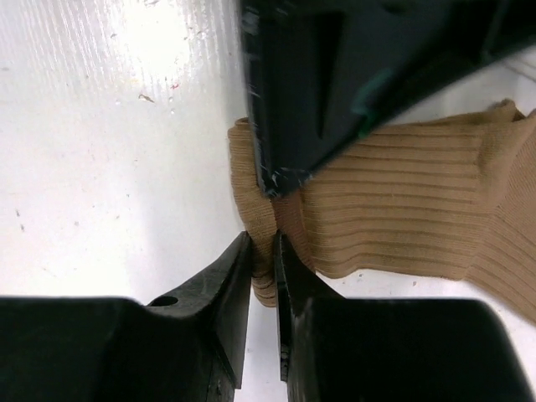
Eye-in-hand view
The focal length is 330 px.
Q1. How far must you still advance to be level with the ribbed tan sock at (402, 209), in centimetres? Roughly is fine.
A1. roughly 2 cm

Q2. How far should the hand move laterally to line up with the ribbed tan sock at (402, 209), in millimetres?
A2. 68 mm right

